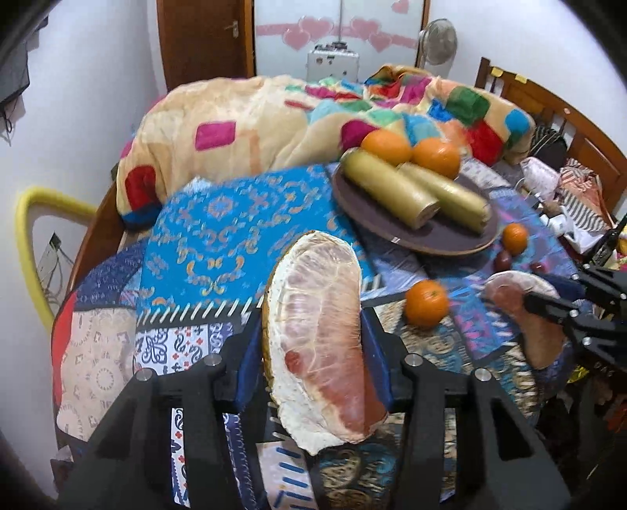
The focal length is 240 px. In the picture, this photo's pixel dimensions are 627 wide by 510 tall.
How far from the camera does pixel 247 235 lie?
0.220 meters

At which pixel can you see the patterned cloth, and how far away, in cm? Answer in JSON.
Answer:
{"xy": [220, 235], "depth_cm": 22.0}

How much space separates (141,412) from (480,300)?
9.05 inches

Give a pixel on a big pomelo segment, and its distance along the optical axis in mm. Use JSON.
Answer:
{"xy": [319, 337], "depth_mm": 101}

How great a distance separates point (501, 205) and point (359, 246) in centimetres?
24.3

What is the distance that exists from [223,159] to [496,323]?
19.51 inches

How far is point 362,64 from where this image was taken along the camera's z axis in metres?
1.549

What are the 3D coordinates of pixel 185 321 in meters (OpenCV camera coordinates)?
(-0.097, 0.052, 0.158)

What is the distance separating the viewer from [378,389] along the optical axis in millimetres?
76

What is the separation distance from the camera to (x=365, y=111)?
0.565 meters

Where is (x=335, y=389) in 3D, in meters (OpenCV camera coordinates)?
(0.009, 0.058, 0.091)

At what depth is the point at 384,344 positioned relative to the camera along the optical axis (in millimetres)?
87

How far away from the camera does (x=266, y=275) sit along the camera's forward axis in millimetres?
191

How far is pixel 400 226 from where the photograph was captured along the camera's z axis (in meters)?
0.218

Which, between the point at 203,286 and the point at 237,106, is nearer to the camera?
the point at 203,286

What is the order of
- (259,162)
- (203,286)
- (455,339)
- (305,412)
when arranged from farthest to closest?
(259,162), (203,286), (455,339), (305,412)

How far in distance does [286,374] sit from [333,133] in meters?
0.445

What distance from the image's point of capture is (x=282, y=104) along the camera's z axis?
1.666 feet

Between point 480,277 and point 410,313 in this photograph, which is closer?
point 410,313
